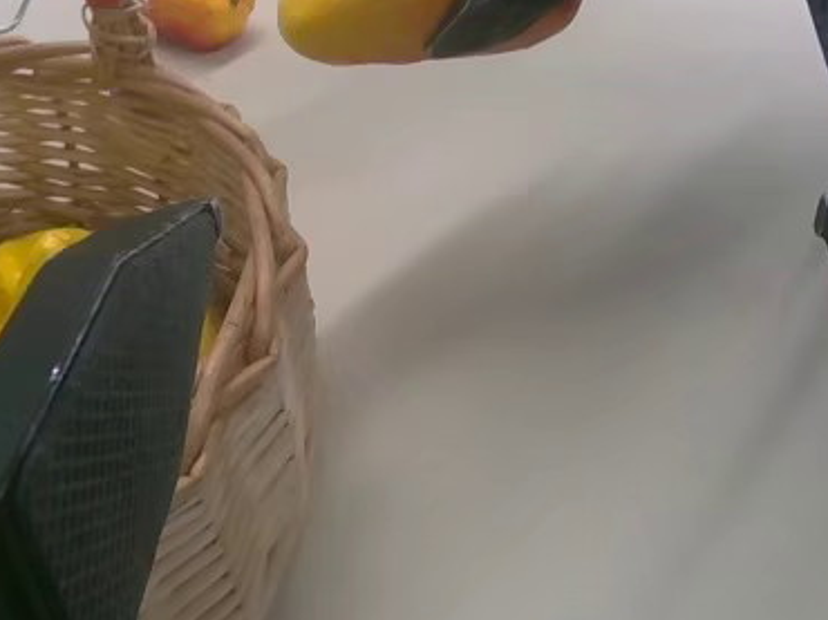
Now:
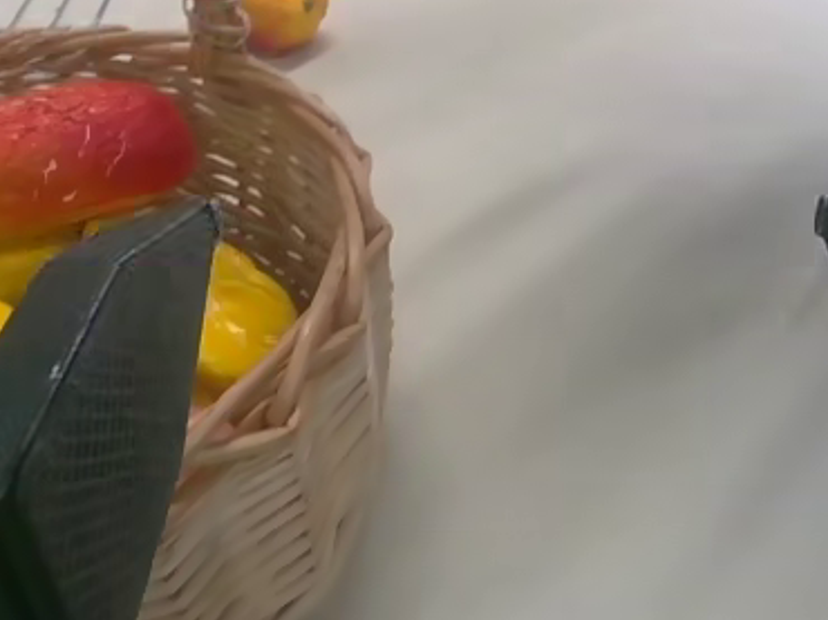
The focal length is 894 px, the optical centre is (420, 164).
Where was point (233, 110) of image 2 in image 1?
[145, 123]
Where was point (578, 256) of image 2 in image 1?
[516, 252]
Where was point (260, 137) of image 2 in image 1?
[176, 150]
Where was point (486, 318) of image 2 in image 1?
[423, 323]
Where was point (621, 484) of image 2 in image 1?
[562, 491]
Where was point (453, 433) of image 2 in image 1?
[389, 446]
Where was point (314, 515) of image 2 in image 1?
[236, 553]
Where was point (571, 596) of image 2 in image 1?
[513, 612]
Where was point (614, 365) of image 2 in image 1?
[554, 366]
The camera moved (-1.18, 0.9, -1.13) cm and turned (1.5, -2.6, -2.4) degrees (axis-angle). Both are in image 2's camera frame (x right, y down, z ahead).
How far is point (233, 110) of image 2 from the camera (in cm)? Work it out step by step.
Match in image 1: (145, 123)
Lens distortion: small
Corrected for the turn = (145, 123) rotated by (-1.5, 2.6, 2.4) degrees = (191, 136)
Shift in x = 191 - 233 = -42 px
Pixels from centre = 191 - 420 = -229 px
Depth = (focal length * move right - pixels from centre * move ahead) / shift = (894 * (-1.18) - (-229) * (-1.13)) / (-42) = (-1054.92 - 258.77) / (-42) = -1313.69 / (-42) = 31.3 cm
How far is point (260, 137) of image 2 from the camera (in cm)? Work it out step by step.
Match in image 1: (176, 150)
Lens distortion: small
Corrected for the turn = (176, 150) rotated by (-1.5, 2.6, 2.4) degrees = (219, 164)
Shift in x = 219 - 260 = -41 px
Pixels from centre = 219 - 420 = -201 px
Depth = (focal length * move right - pixels from centre * move ahead) / shift = (894 * (-1.18) - (-201) * (-1.13)) / (-41) = (-1054.92 - 227.13) / (-41) = -1282.05 / (-41) = 31.3 cm
